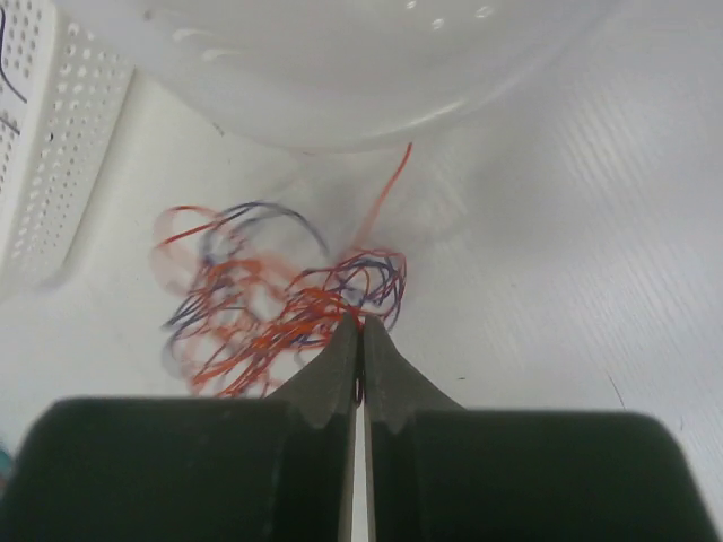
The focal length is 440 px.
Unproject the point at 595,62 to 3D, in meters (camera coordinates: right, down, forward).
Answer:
(0.126, -0.114, 0.246)

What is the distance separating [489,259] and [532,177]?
5.7 centimetres

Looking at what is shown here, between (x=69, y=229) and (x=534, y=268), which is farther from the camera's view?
(x=69, y=229)

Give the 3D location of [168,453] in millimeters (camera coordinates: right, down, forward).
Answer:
(-15, 13, 32)

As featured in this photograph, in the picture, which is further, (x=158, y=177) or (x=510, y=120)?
(x=158, y=177)

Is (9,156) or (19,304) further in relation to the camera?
(19,304)

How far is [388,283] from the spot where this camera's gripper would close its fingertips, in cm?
17.1

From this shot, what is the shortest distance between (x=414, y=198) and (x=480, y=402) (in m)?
0.155

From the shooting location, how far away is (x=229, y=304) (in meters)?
0.373

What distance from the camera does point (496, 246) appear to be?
0.947 feet

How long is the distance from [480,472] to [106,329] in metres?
0.487

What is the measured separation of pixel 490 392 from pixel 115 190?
0.353 meters

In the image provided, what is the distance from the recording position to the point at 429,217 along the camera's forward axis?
29.8 cm

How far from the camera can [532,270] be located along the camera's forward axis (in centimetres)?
28.5

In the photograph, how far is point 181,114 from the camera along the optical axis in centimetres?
34.3

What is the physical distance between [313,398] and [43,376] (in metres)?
0.557

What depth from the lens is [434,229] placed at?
30.0cm

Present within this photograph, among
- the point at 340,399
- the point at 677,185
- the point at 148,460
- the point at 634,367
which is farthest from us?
the point at 634,367

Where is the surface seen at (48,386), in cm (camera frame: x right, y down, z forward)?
(-36.6, 13.4, 49.5)

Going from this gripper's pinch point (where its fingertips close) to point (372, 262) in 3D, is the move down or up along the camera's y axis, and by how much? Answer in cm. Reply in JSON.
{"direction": "up", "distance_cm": 2.3}

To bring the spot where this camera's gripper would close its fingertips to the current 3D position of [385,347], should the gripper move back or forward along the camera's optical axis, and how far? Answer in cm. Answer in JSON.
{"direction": "back", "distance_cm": 3.5}

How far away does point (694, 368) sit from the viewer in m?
0.269

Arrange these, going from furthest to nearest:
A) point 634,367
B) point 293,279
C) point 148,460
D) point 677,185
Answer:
1. point 293,279
2. point 634,367
3. point 677,185
4. point 148,460

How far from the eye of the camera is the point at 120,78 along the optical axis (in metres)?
0.316

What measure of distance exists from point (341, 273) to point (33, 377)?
42.2 centimetres

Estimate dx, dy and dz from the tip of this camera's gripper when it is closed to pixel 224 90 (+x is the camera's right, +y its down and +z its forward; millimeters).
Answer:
(-49, -80, 4)

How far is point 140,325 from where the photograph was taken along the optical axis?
16.42 inches
